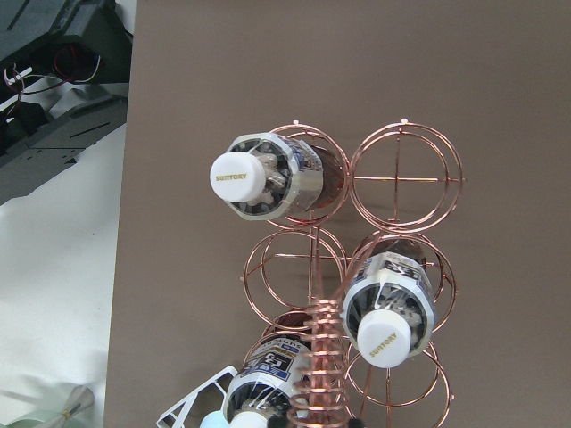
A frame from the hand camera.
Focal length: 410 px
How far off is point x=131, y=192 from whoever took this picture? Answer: 50.9 centimeters
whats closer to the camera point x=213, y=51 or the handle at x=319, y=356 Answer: The handle at x=319, y=356
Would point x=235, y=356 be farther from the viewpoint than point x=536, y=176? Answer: Yes
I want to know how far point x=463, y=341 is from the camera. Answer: 47.4 centimeters
